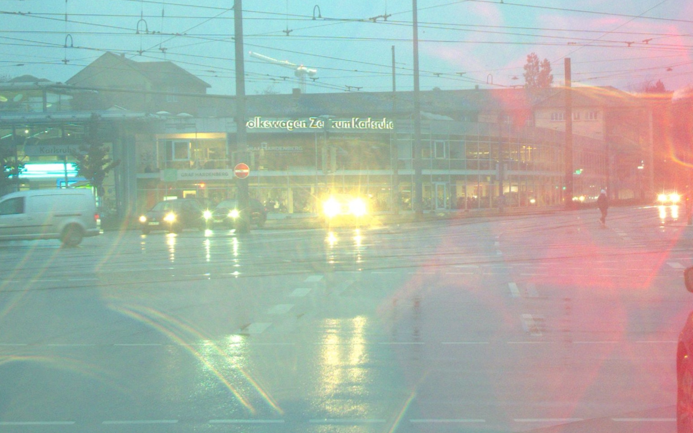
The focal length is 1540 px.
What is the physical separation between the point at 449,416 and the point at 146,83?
165 ft

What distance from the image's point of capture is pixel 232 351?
2381 inches

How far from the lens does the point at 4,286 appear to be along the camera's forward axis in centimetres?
2575

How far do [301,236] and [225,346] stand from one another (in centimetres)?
524

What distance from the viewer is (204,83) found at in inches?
2377

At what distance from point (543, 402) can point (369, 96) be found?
49.1 meters

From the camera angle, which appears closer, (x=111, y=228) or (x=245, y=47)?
(x=111, y=228)

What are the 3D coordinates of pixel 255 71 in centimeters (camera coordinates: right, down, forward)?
(-355, -565, 6049)

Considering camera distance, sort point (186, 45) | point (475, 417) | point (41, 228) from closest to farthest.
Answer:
point (475, 417)
point (41, 228)
point (186, 45)

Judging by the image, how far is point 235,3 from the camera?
60134mm

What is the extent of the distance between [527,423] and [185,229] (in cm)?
5030

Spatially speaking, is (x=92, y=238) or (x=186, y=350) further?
(x=186, y=350)

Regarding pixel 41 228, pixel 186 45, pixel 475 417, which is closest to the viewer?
pixel 475 417

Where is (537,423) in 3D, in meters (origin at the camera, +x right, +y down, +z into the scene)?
(1.34, 1.44, 10.78)

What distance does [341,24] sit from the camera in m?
60.3

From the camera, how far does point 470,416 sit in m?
10.8

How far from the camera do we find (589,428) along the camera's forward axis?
10.4 metres

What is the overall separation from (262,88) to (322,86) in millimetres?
2357

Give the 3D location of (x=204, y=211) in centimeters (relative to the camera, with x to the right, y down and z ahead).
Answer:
(-557, -20, 6044)

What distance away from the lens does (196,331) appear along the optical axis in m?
60.2

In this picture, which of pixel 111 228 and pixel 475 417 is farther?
pixel 111 228

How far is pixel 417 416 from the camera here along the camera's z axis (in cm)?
1087

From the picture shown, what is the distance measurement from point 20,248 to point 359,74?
17.1 meters
